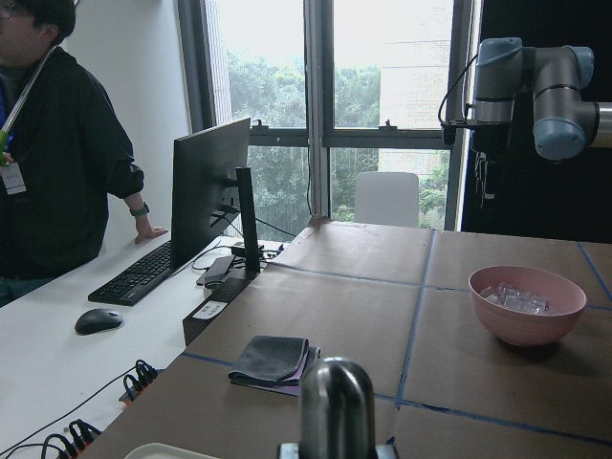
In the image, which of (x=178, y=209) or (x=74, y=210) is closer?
(x=178, y=209)

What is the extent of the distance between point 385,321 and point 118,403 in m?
0.543

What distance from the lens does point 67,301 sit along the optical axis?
123.3 cm

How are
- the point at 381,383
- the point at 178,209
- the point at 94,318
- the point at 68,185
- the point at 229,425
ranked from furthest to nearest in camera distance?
the point at 68,185, the point at 94,318, the point at 178,209, the point at 381,383, the point at 229,425

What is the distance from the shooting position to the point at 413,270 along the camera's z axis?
1.130 meters

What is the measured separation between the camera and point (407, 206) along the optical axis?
2.415m

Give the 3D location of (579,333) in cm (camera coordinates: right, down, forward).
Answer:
(52.6, 19.6, 85.0)

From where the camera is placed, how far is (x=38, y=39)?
4.036 ft

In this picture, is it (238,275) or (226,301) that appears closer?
(226,301)

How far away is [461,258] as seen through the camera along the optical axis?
1193mm

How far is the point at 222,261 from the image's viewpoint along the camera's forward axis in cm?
138.9

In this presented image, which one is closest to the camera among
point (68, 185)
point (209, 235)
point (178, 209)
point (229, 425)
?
point (229, 425)

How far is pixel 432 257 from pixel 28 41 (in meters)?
1.256

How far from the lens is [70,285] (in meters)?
1.328

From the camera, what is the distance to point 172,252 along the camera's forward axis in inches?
41.80

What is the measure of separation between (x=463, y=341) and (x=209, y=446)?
490mm

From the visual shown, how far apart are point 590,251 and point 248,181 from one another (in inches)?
37.91

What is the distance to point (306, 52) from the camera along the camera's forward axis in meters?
1.325

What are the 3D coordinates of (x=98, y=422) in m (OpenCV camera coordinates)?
(-0.376, 0.345, 0.801)

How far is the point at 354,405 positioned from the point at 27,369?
1047 millimetres

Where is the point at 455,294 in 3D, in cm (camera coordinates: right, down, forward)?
(33.9, 14.2, 100.6)

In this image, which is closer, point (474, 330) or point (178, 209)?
point (474, 330)

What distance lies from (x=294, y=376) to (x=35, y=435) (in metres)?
0.473
